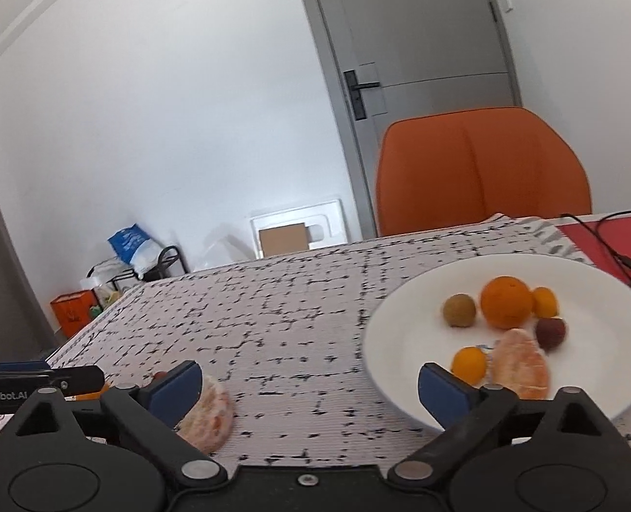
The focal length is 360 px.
Tell me: the surface at (65, 244) or the surface at (238, 49), which is nearer the camera?
=> the surface at (238, 49)
I need to know which of the surface at (270, 354) and the surface at (363, 209) is farther from the camera.
=> the surface at (363, 209)
I want to know how far the surface at (229, 72) is from the camera.
=> 1.59 m
depth check: the surface at (121, 57) vs the surface at (565, 33), which is farther
=> the surface at (121, 57)
